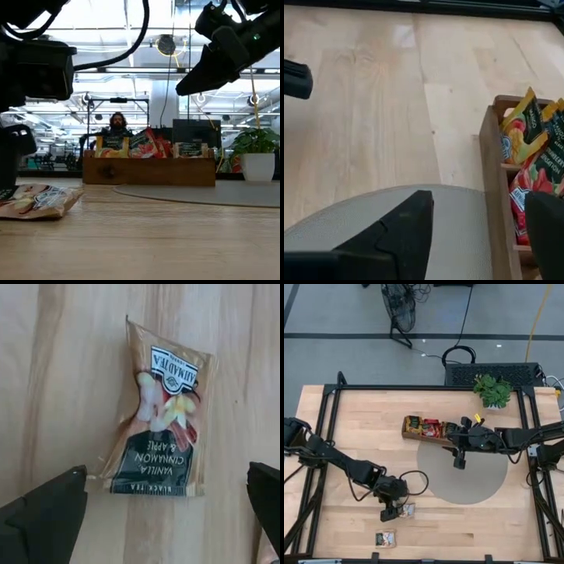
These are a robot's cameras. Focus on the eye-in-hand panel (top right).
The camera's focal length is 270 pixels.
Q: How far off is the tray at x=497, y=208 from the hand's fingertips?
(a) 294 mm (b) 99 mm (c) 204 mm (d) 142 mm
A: d
